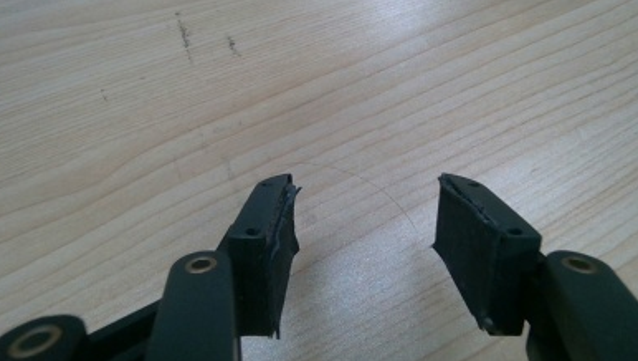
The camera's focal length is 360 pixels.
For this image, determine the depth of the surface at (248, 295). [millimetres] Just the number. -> 74
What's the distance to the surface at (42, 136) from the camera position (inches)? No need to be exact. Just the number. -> 6
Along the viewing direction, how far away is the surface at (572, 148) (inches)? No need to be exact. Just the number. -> 5
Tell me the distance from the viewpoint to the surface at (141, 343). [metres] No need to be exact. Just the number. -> 0.06
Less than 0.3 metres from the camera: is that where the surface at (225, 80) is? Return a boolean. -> True
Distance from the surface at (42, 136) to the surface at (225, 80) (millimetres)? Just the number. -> 84
